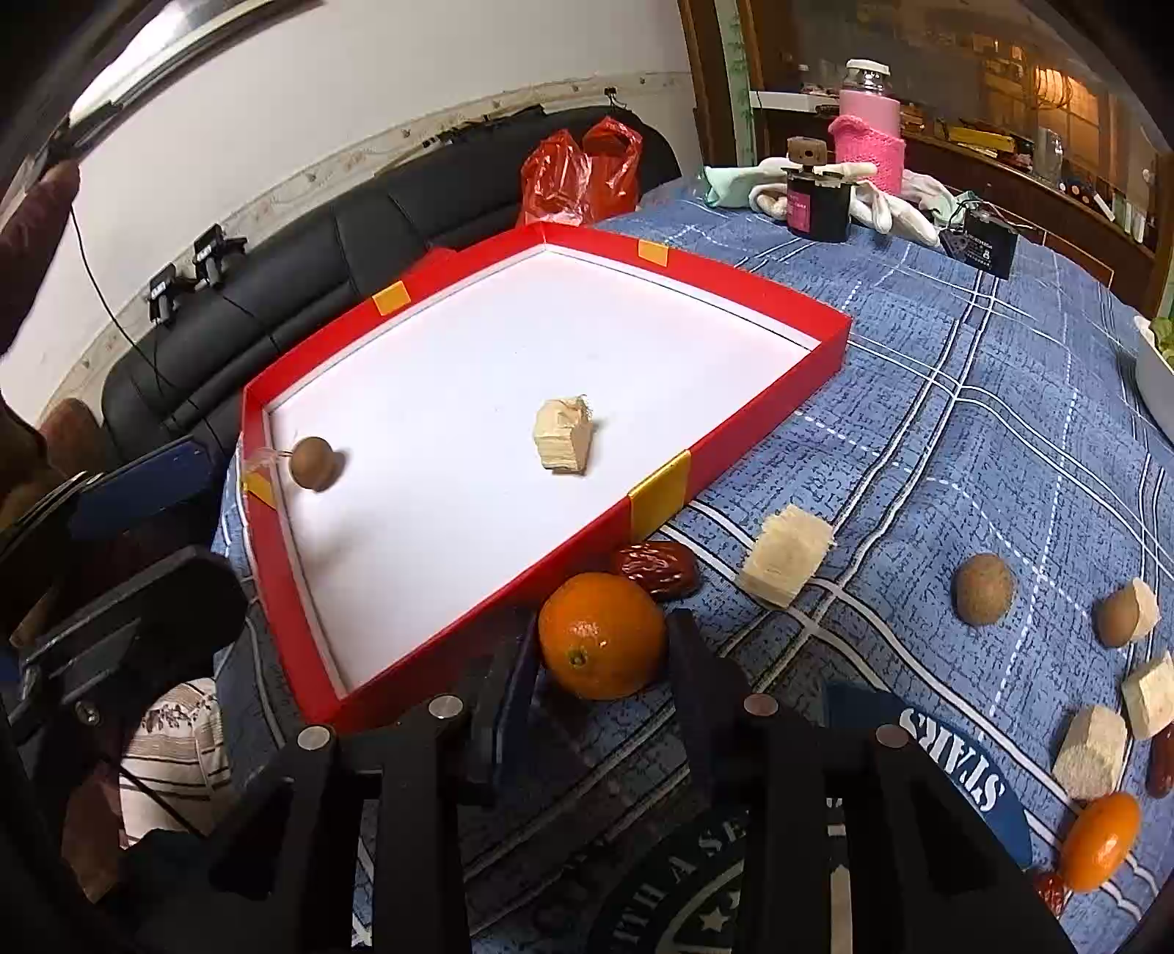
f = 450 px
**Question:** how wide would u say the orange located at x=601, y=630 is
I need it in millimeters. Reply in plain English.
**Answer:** To fit around the orange located at x=601, y=630, the fingers should spread 29 millimeters.

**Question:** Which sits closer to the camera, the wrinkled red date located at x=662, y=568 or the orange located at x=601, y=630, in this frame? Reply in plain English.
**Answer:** Of the wrinkled red date located at x=662, y=568 and the orange located at x=601, y=630, nearest the camera position is the orange.

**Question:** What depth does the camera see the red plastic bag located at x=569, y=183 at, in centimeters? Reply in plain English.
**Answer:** The red plastic bag located at x=569, y=183 sits 64.3 centimeters from the camera.

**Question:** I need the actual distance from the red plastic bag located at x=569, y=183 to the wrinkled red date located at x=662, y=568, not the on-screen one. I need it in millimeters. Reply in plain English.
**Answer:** The red plastic bag located at x=569, y=183 and the wrinkled red date located at x=662, y=568 sit about 782 millimeters from each other.

